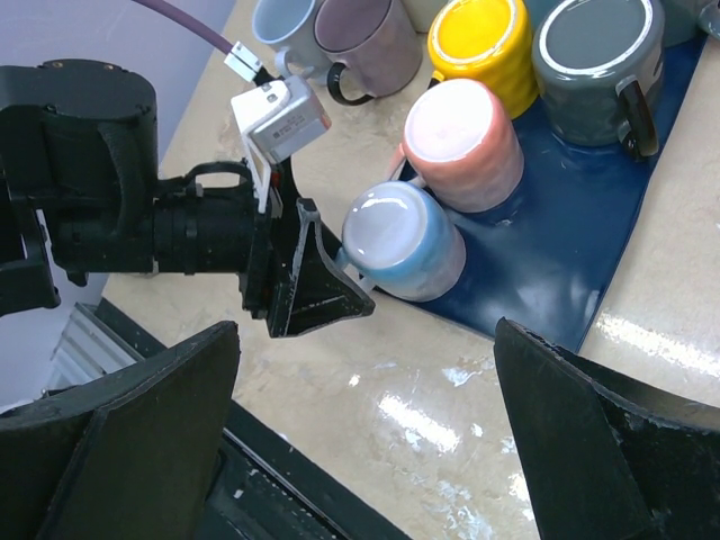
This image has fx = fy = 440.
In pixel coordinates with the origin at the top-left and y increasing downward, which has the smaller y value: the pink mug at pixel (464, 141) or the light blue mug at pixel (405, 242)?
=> the pink mug
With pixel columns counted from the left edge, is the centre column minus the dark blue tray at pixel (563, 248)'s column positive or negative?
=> negative
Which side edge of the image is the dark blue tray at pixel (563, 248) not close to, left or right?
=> left
